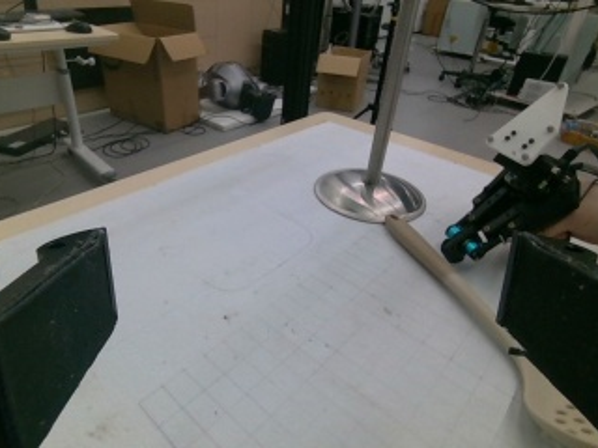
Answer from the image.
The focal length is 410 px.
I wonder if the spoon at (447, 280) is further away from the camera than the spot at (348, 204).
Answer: Nope.
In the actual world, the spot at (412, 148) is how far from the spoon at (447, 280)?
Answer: Roughly 36 cm.
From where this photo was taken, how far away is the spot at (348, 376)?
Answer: Roughly 31 cm.
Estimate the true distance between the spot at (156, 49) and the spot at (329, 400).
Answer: Roughly 203 cm.
